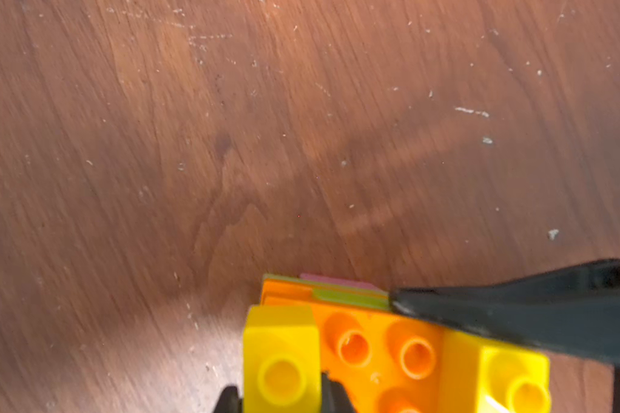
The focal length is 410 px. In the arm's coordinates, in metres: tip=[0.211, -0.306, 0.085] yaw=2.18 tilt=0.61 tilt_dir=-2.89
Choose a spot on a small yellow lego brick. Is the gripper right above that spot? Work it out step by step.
Small yellow lego brick: pixel (283, 352)
Where the gripper would land: (242, 316)
Offset right in the picture ≈ -0.005 m (measured parallel to the ground, though from here the point appears right of the landing spot)
Offset up in the picture ≈ 0.016 m (measured parallel to the ground, though from here the point appears below the landing spot)
Picture right, in the arm's axes = (cos(yaw), sin(yaw)) = (cos(2.18), sin(2.18)) = (-0.572, 0.820)
Picture up, in the arm's axes = (-sin(yaw), cos(yaw)) = (-0.820, -0.572)
Move = offset right · picture right + offset up · picture up = -0.005 · (-0.572, 0.820) + 0.016 · (-0.820, -0.572) = (-0.010, -0.013) m
Target = tip + move = (0.211, -0.306) + (-0.010, -0.013) = (0.201, -0.319) m
Length of the move = √((-0.010)² + (-0.013)²) = 0.016 m
Lined up (within 0.02 m)? 0.016 < 0.02, so yes
